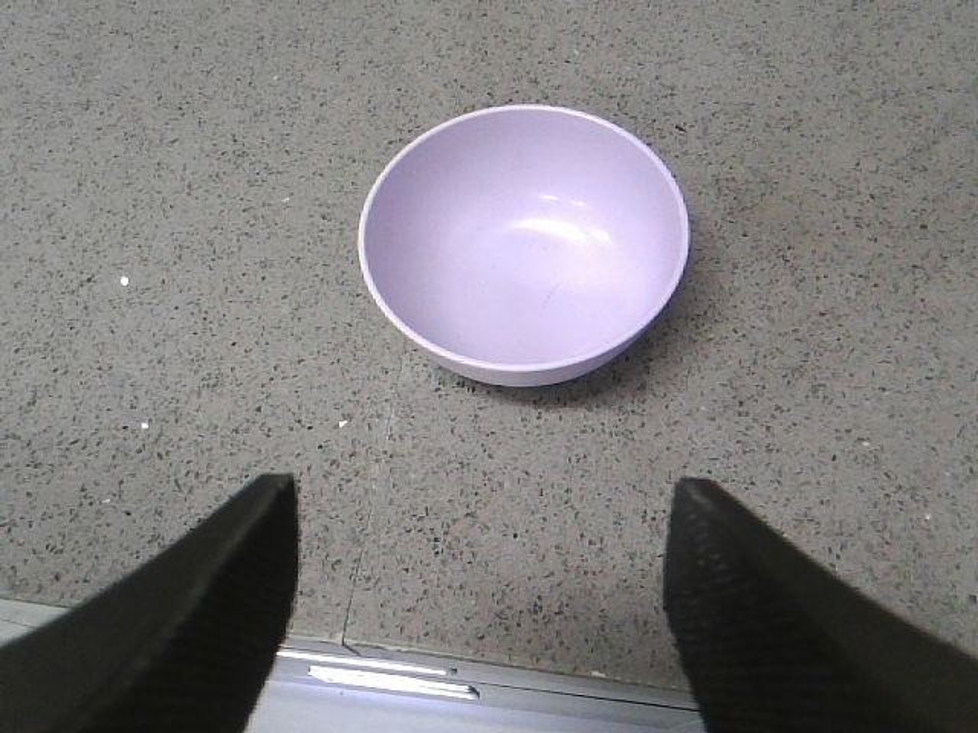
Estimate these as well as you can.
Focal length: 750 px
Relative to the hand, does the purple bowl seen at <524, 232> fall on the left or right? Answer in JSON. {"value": "right"}
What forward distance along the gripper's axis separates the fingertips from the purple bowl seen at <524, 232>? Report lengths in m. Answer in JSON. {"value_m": 0.253}
